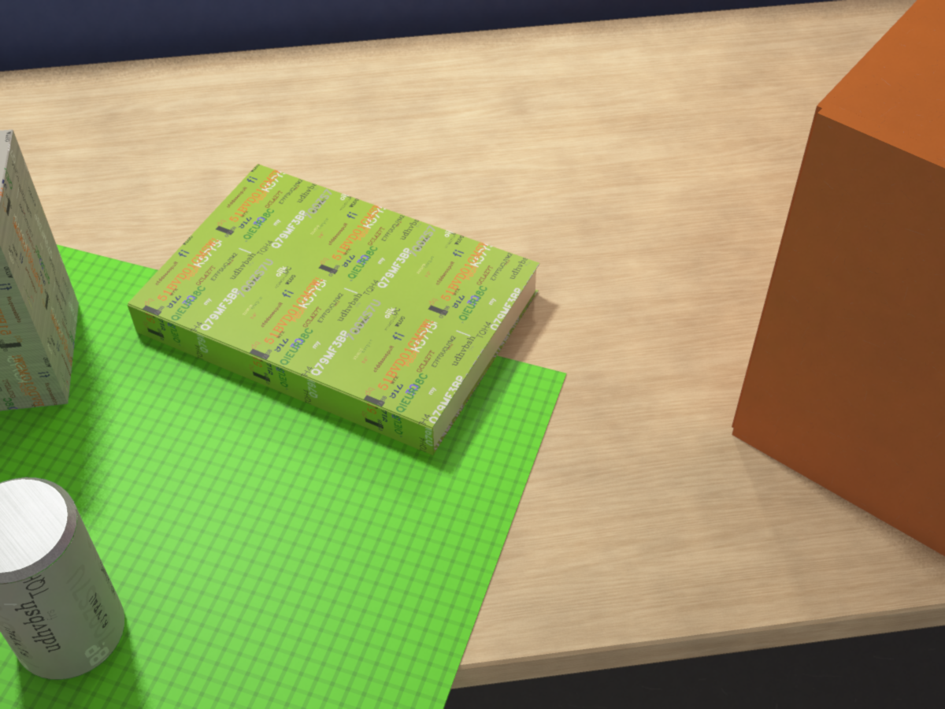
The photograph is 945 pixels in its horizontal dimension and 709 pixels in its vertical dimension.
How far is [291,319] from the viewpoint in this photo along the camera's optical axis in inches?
33.76

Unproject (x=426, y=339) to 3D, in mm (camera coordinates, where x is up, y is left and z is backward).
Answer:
(10, 32, -844)

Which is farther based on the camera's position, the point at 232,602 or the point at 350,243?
the point at 350,243

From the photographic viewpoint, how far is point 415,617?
0.740 metres

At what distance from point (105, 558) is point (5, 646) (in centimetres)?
7.8

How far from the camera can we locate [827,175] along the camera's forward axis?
2.092ft

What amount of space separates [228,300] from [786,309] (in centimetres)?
39.3

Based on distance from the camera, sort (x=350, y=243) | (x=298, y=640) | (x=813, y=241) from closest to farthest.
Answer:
(x=813, y=241)
(x=298, y=640)
(x=350, y=243)

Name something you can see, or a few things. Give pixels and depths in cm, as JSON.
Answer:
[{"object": "can", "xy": [53, 584], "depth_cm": 64.1}]

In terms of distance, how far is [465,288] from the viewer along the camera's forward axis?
876 mm

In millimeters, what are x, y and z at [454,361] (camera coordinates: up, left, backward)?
(-5, 12, -832)

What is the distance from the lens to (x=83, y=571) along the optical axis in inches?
26.04

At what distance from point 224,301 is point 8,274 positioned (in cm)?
16.4

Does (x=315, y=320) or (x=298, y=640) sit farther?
(x=315, y=320)

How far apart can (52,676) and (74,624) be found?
2.15 inches

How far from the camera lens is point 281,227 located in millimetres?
918

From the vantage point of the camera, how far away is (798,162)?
1010 millimetres

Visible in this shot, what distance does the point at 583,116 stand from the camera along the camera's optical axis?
105.1 cm
